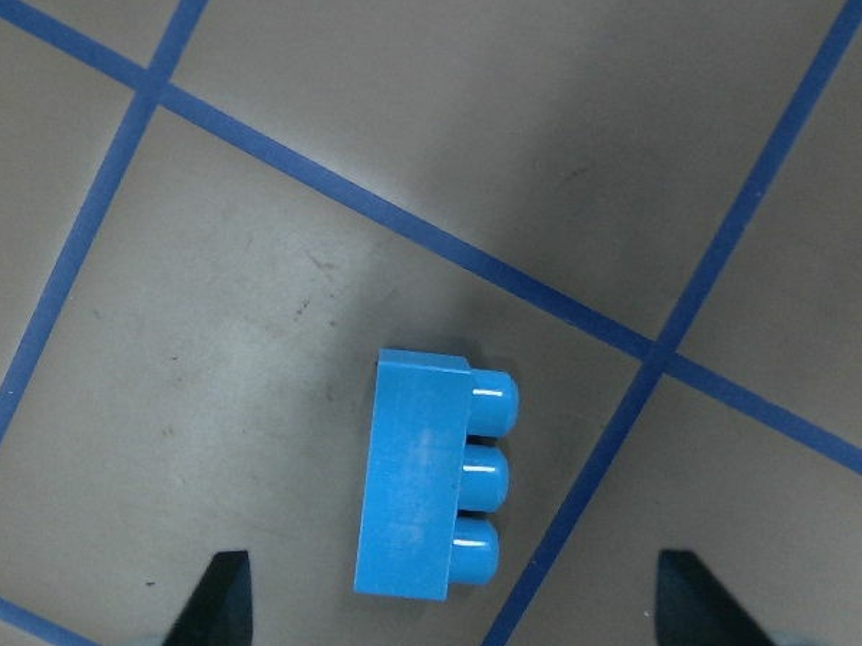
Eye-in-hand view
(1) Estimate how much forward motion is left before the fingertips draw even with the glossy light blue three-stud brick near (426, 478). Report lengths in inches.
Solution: 4.0 inches
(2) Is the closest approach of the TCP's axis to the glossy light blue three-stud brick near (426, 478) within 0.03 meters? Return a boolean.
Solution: true
